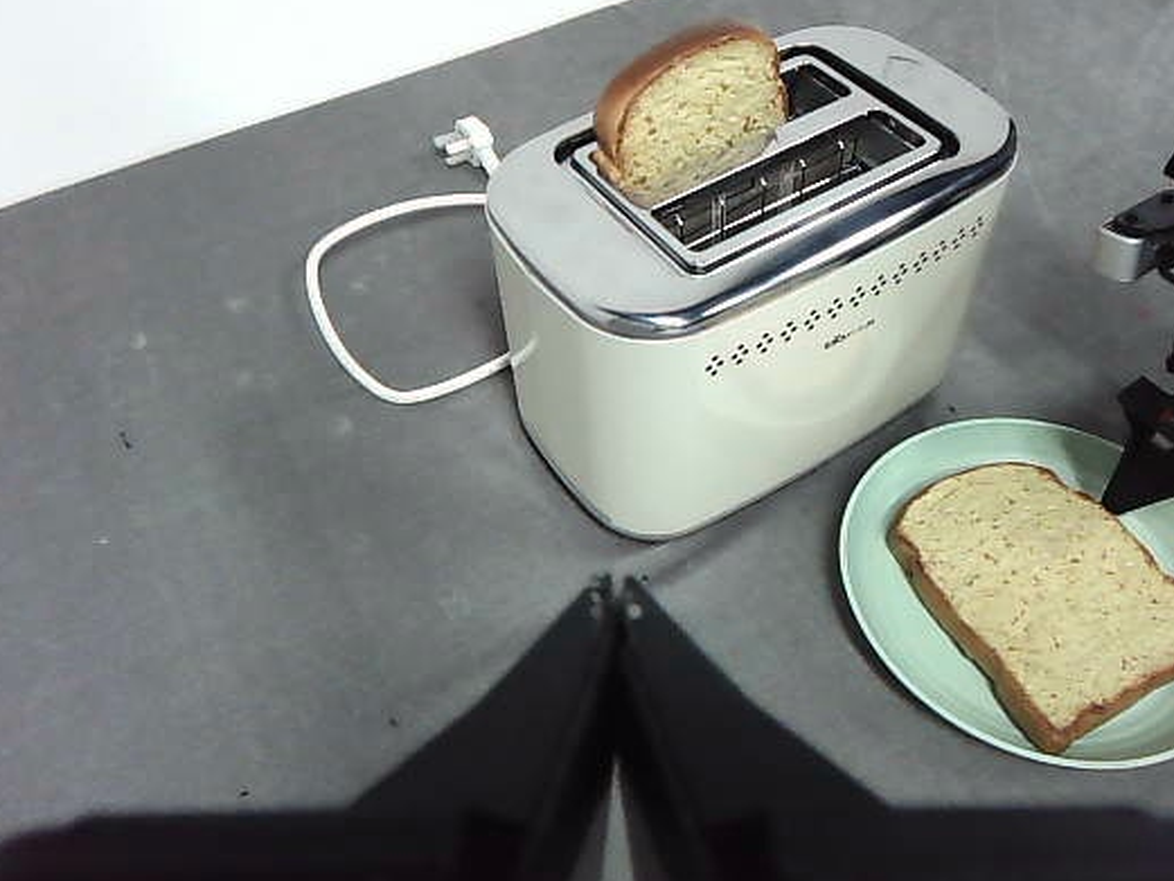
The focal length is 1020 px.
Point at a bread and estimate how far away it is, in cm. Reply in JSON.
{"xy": [1055, 600], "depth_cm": 50.0}
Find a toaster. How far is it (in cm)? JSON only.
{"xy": [710, 336], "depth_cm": 43.0}
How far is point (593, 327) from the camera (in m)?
0.429
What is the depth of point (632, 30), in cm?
90.9
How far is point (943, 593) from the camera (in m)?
0.502
